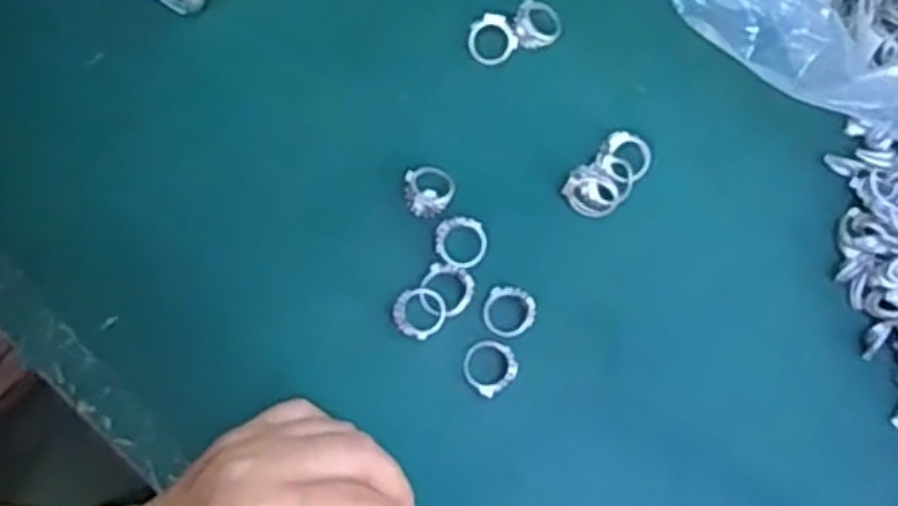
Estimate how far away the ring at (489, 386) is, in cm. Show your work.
Opposite edges: (469, 385), (509, 346)
True span ≈ 2.3 cm
Span in the image = √((509 - 469)² + (385 - 346)²) = 56 px
Focal length ≈ 920 px
Depth = focal length × true span / span in the image = 920 × 2.3 / 56 = 37.8 cm
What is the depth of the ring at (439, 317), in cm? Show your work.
Opposite edges: (391, 313), (446, 313)
True span ≈ 2.4 cm
Span in the image = 446 - 391 = 55 px
Depth = focal length × true span / span in the image = 920 × 2.4 / 55 = 40.1 cm
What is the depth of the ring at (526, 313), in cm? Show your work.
Opposite edges: (482, 312), (536, 312)
True span ≈ 2.3 cm
Span in the image = 536 - 482 = 54 px
Depth = focal length × true span / span in the image = 920 × 2.3 / 54 = 39.2 cm
